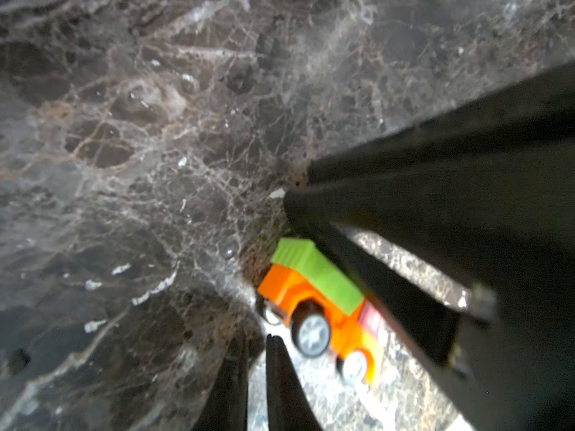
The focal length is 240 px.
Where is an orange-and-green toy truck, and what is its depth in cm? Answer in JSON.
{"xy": [314, 300], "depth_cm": 8.3}
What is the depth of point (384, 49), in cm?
12.2
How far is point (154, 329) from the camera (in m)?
0.09
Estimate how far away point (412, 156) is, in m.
0.07
